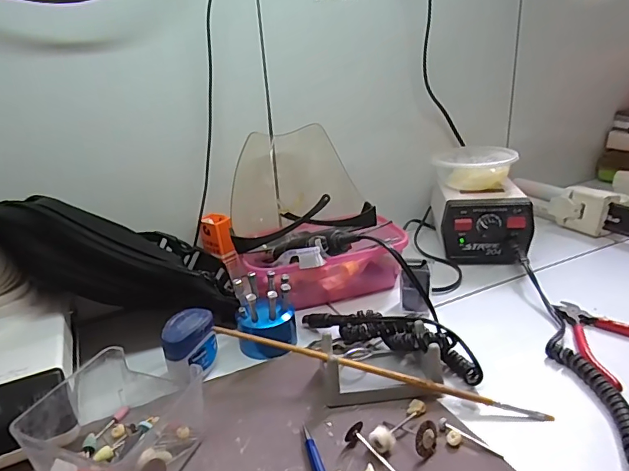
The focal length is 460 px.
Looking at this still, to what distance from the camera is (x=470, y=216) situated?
569 mm

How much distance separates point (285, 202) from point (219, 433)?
0.302 m

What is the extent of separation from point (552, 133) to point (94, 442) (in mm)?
925

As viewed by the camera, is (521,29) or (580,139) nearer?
(521,29)

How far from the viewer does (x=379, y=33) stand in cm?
62.3

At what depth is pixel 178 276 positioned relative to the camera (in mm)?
441

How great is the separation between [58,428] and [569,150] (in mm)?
933

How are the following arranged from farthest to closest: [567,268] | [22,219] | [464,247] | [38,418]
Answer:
[567,268] → [464,247] → [22,219] → [38,418]

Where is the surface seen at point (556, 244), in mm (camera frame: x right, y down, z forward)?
(354, 13, 700)

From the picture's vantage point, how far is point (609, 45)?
872 millimetres

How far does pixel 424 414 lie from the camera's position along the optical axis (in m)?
0.360

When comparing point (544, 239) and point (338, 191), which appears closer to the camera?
point (338, 191)

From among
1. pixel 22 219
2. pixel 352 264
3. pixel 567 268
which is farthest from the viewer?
pixel 567 268

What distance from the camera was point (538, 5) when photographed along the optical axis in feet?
3.134

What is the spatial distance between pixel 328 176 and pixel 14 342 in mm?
368

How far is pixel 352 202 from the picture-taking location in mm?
562

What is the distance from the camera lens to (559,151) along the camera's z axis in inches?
35.92

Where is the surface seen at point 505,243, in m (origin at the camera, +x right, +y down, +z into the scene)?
(0.231, 0.010, 0.576)

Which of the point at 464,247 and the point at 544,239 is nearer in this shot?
the point at 464,247

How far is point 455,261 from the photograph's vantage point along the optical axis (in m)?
0.593

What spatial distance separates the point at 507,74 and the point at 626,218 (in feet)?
0.884

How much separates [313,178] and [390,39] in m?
0.223

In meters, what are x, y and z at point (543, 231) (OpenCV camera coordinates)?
(0.339, -0.006, 0.708)
